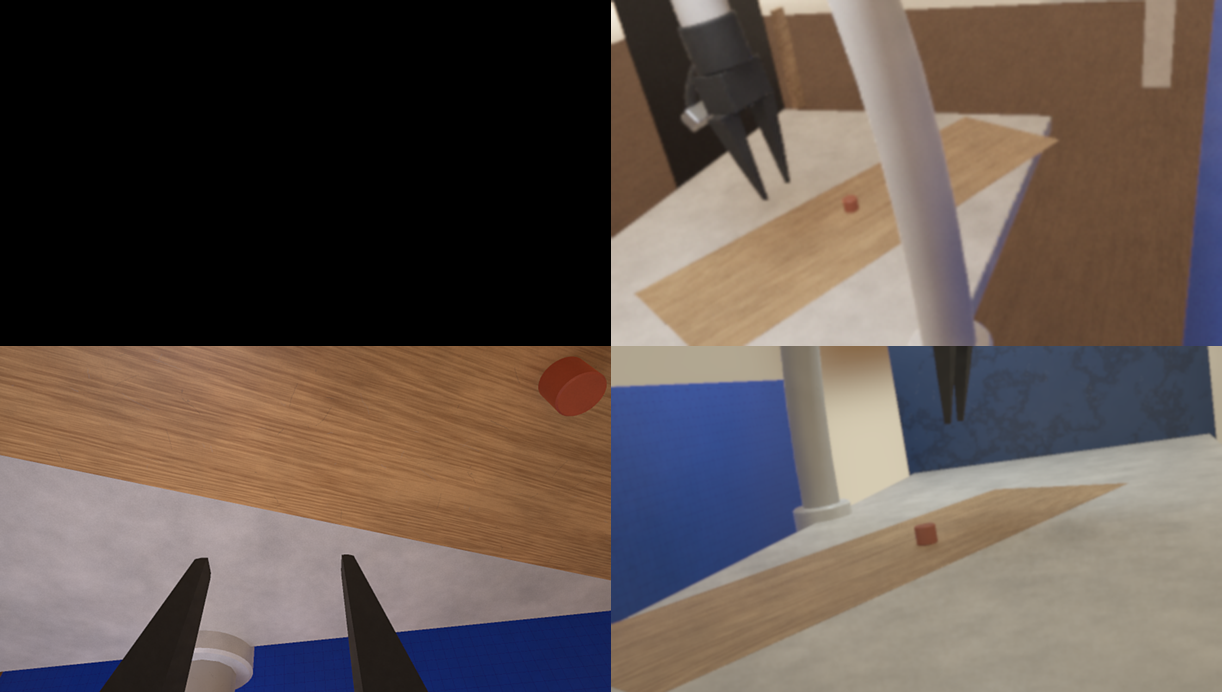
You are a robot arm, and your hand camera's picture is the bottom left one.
Prompt: Robot, how far are your fingertips from the cylinder? Tell me briefly.
Response: Looks like 6.8 inches.

